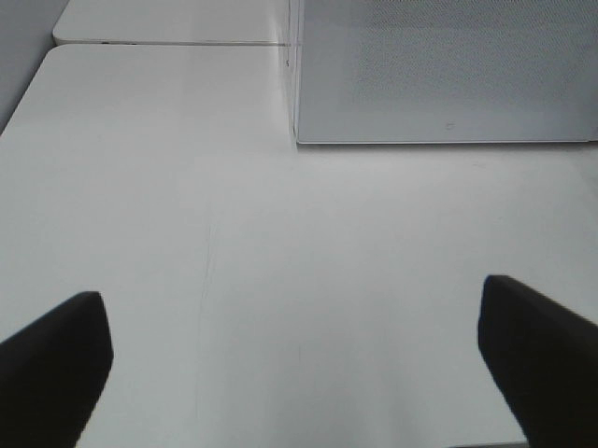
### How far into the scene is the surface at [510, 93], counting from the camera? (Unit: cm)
51.0cm.

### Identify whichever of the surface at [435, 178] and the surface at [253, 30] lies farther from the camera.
The surface at [253, 30].

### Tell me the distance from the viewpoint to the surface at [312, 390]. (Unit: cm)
36.4cm.

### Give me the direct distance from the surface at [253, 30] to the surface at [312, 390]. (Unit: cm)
58.0cm.

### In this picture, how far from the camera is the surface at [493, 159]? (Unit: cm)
55.5cm.

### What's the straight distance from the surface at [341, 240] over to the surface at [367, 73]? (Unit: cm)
17.4cm.

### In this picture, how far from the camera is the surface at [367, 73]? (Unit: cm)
47.5cm.

